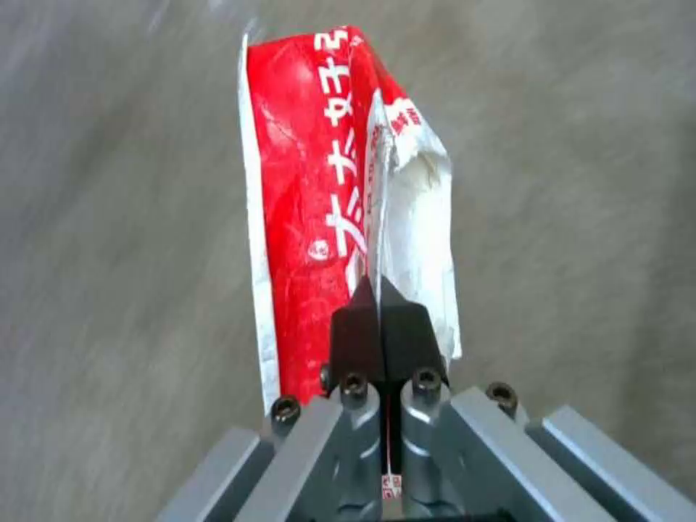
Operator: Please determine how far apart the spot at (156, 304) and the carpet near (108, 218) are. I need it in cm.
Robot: Straight-line distance, the spot at (156, 304) to the carpet near (108, 218): 9.8 cm.
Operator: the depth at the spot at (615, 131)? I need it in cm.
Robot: The picture puts the spot at (615, 131) at a depth of 43.0 cm.
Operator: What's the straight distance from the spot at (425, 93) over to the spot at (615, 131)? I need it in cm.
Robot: A string stretched from the spot at (425, 93) to the spot at (615, 131) would measure 23.3 cm.
